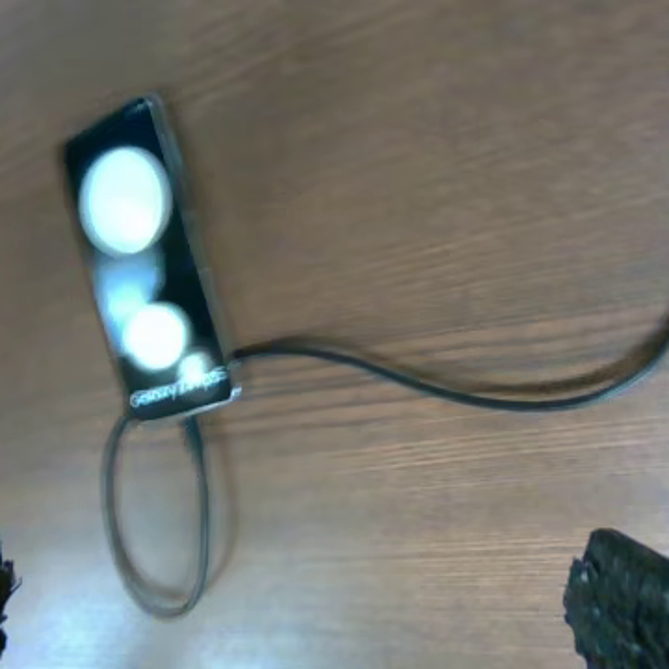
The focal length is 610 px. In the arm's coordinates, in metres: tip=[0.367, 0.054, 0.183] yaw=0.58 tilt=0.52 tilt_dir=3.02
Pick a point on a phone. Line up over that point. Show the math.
Phone: pixel (125, 170)
Spot straight below the gripper: (470, 374)
Offset right in the image ≈ -0.180 m
Offset up in the image ≈ 0.098 m
Image right, in the arm's axes = (cos(yaw), sin(yaw)) = (cos(0.58), sin(0.58)) = (0.836, 0.548)
Image up, in the arm's axes = (-sin(yaw), cos(yaw)) = (-0.548, 0.836)
Move = offset right × image right + offset up × image up = -0.180 × (0.836, 0.548) + 0.098 × (-0.548, 0.836) = (-0.204, -0.017) m
Goal = tip + move = (0.367, 0.054) + (-0.204, -0.017) = (0.163, 0.037) m
Length of the move = √((-0.204)² + (-0.017)²) = 0.205 m
Lined up already (within 0.02 m)? 0.205 ≥ 0.02, so no
